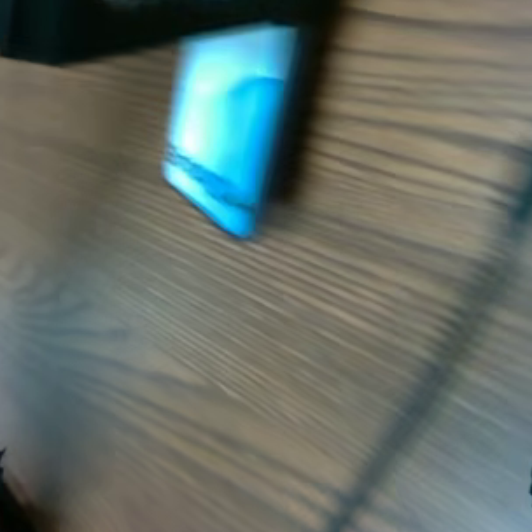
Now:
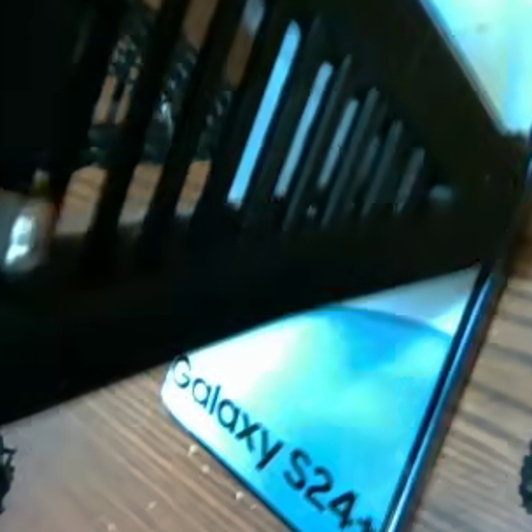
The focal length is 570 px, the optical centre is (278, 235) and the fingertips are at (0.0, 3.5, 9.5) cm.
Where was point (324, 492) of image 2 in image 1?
[229, 195]
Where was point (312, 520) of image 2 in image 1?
[224, 213]
